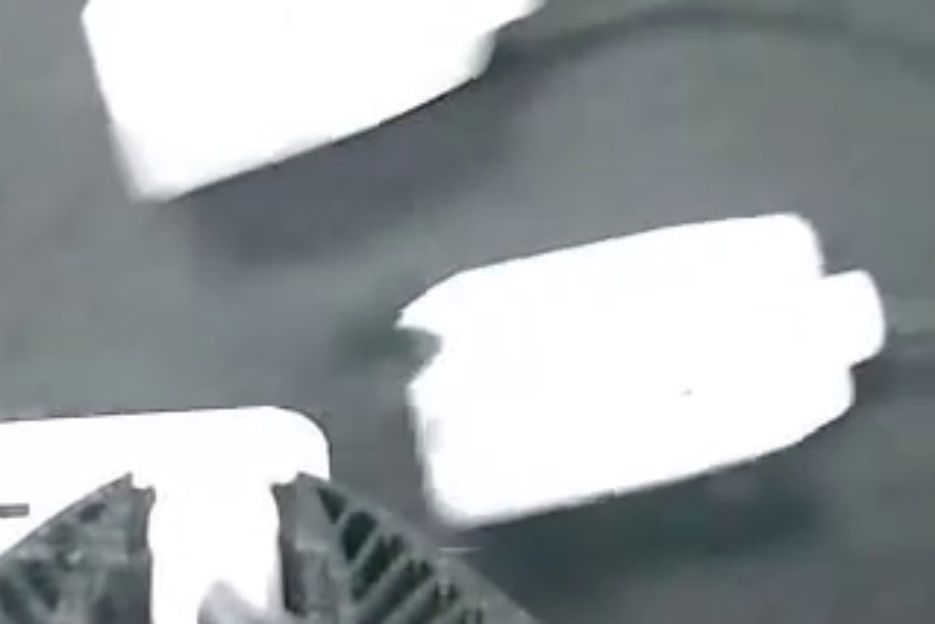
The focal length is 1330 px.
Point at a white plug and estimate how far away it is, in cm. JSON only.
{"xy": [598, 372], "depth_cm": 16.3}
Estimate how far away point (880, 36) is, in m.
0.198
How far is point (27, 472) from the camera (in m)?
0.147
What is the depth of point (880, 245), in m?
0.191
